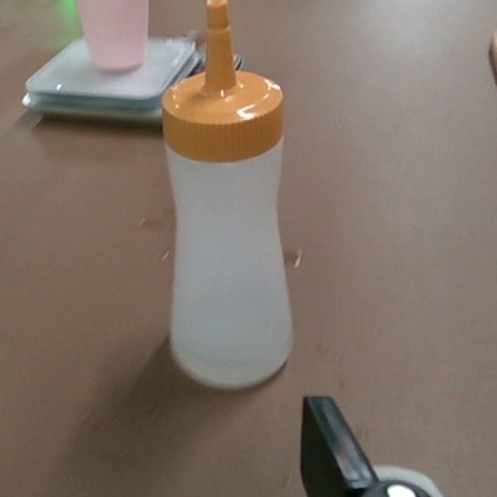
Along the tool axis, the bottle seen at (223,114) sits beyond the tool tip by 0.088 metres.
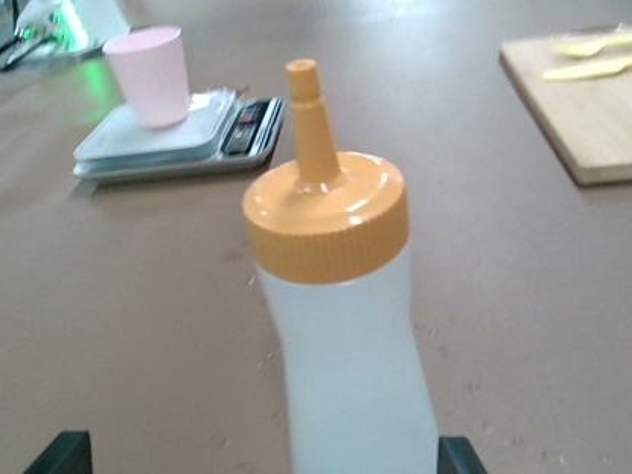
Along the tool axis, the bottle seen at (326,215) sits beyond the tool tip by 0.016 metres.
